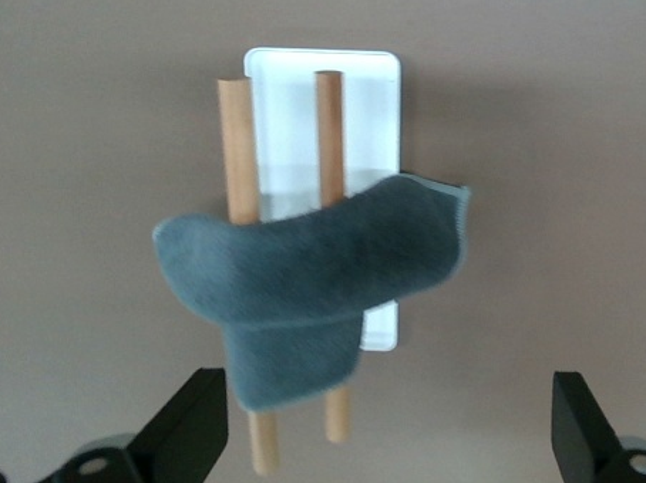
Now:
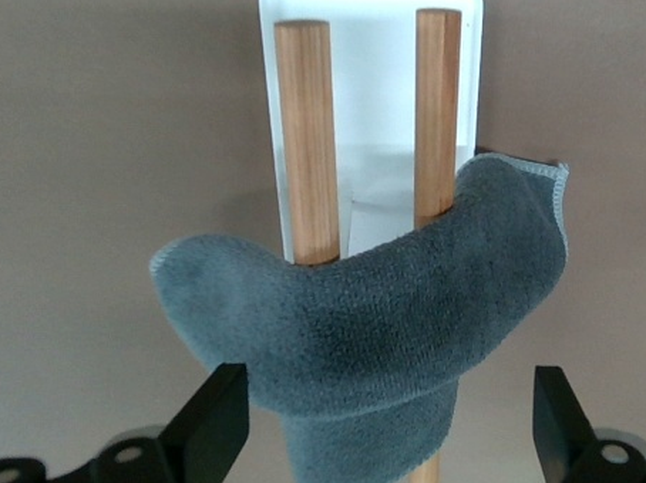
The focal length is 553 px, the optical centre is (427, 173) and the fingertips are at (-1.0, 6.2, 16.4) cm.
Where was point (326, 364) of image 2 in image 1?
[242, 287]
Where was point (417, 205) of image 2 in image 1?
[320, 198]
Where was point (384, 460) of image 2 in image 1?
[293, 377]
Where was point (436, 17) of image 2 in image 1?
[325, 76]
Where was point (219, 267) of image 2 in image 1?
[191, 231]
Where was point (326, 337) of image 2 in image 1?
[243, 269]
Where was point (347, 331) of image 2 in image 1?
[257, 267]
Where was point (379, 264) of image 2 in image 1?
[281, 227]
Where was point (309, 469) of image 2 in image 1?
[236, 369]
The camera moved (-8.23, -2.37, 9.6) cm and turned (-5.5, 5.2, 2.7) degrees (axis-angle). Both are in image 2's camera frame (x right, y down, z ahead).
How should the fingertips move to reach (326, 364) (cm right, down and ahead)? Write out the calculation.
Match in image 1: (242, 287)
Lens distortion: small
With the camera's turn undone = (242, 287) rotated by (5.5, -5.2, -2.7) degrees = (192, 245)
Parallax in x = 192 − 326 = -134 px
Pixels from centre = 192 − 427 = -235 px
Depth = (focal length × move right − pixels from centre × move ahead) / parallax = (553 × (-8.23) − (-235) × 9.6) / (-134) = (-4551.19 − (-2256)) / (-134) = -2295.19 / (-134) = 17.1 cm
Right of the camera = (x − centre x) × depth / focal length = (326 − 427) × 17.1 / 553 = -3.1 cm
Down from the camera = (y − centre y) × depth / focal length = (364 − 173) × 17.1 / 553 = 5.9 cm
Offset = (right, down, depth) − fingertips = (-3.1, 5.9, 17.1) − (-1.0, 6.2, 16.4) = (-2.1, -0.3, 0.7) cm
Between the fingers? maybe
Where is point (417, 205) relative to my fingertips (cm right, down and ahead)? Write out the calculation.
Match in image 1: (320, 198)
Lens distortion: small
With the camera's turn undone = (320, 198) rotated by (5.5, -5.2, -2.7) degrees = (267, 151)
Parallax in x = 267 − 417 = -150 px
Pixels from centre = 267 − 427 = -160 px
Depth = (focal length × move right − pixels from centre × move ahead) / parallax = (553 × (-8.23) − (-160) × 9.6) / (-150) = (-4551.19 − (-1536)) / (-150) = -3015.19 / (-150) = 20.1 cm
Right of the camera = (x − centre x) × depth / focal length = (417 − 427) × 20.1 / 553 = -0.4 cm
Down from the camera = (y − centre y) × depth / focal length = (205 − 173) × 20.1 / 553 = 1.2 cm
Offset = (right, down, depth) − fingertips = (-0.4, 1.2, 20.1) − (-1.0, 6.2, 16.4) = (0.6, -5.0, 3.7) cm
Between the fingers? no
